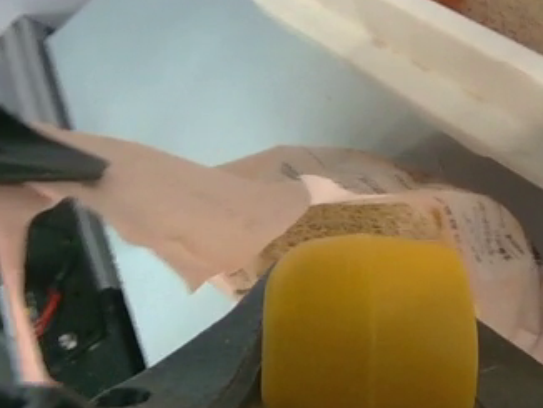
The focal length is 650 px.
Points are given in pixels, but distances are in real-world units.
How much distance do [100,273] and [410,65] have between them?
0.369 meters

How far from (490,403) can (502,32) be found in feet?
1.447

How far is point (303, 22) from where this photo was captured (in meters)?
0.430

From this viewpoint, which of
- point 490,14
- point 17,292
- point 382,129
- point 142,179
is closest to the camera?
point 17,292

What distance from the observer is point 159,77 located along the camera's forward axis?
0.651m

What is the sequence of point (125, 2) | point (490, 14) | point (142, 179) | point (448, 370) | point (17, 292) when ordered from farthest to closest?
1. point (125, 2)
2. point (490, 14)
3. point (142, 179)
4. point (17, 292)
5. point (448, 370)

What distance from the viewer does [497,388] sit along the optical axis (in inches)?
2.97

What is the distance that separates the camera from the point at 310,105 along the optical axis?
54.7 centimetres

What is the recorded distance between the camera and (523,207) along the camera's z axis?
17.03 inches

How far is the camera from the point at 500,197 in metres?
0.443

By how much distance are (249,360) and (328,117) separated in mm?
457

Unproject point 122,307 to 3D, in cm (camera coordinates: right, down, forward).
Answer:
(-13.2, 9.3, 60.8)

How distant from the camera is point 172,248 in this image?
0.245 metres

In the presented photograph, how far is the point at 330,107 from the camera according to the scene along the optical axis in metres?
0.536

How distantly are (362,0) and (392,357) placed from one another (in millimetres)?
315

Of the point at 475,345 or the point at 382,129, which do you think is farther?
the point at 382,129

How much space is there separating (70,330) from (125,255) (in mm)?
84

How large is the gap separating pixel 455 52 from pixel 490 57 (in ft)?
0.092

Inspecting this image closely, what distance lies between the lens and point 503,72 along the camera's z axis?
0.985 feet

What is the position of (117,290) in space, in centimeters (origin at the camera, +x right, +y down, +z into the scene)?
(-13.8, 7.9, 61.5)

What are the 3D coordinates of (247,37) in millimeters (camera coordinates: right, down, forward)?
(-21, -152, 603)

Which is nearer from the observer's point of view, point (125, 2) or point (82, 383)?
point (82, 383)

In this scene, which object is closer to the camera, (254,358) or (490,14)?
(254,358)
